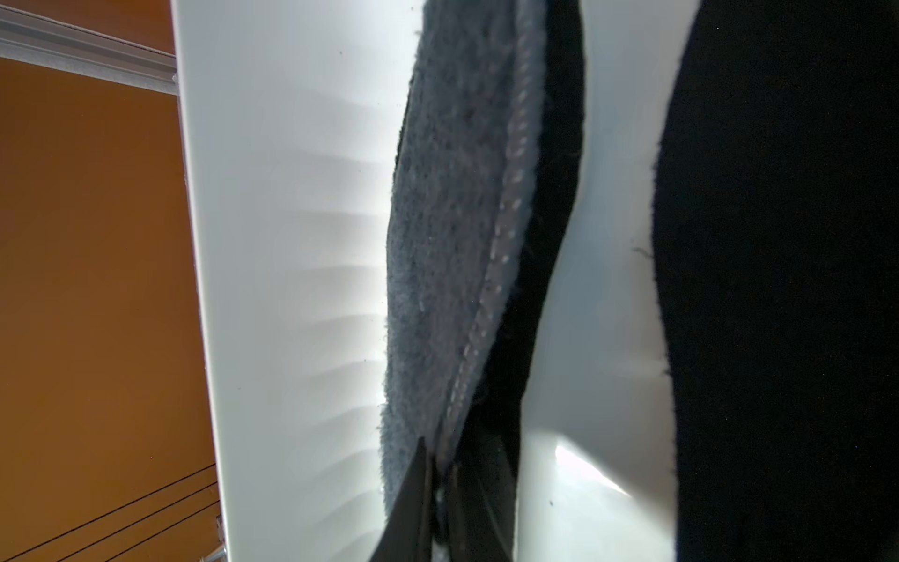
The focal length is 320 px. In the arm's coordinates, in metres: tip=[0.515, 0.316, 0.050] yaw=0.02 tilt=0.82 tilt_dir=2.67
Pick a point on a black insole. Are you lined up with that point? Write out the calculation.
Black insole: pixel (779, 242)
Going straight down, the gripper lands at: (486, 423)
Offset right in the picture: about 0.065 m
Offset up in the picture: about 0.061 m
Picture right, in the arm's axes = (cos(yaw), sin(yaw)) = (cos(0.02), sin(0.02)) = (1.000, 0.020)
Picture up, in the arm's axes = (-sin(yaw), cos(yaw)) = (-0.020, 1.000)
Move = offset right * picture right + offset up * picture up = 0.065 * (1.000, 0.020) + 0.061 * (-0.020, 1.000) = (0.064, 0.062) m
Target = tip + move = (0.515, 0.316) + (0.064, 0.062) = (0.579, 0.378) m
Distance to move = sqrt(0.064^2 + 0.062^2) = 0.089 m
Lined up (within 0.02 m)? 0.089 >= 0.02, so no
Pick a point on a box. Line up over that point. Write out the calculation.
Box: pixel (292, 242)
Going straight down, the gripper lands at: (486, 423)
Offset right in the picture: about -0.073 m
Offset up in the picture: about 0.058 m
Picture right, in the arm's axes = (cos(yaw), sin(yaw)) = (cos(0.02), sin(0.02)) = (1.000, 0.020)
Picture up, in the arm's axes = (-sin(yaw), cos(yaw)) = (-0.020, 1.000)
Move = offset right * picture right + offset up * picture up = -0.073 * (1.000, 0.020) + 0.058 * (-0.020, 1.000) = (-0.074, 0.057) m
Target = tip + move = (0.515, 0.316) + (-0.074, 0.057) = (0.441, 0.373) m
Distance to move = sqrt((-0.074)^2 + 0.057^2) = 0.093 m
Lined up already (within 0.02 m)? 0.093 >= 0.02, so no
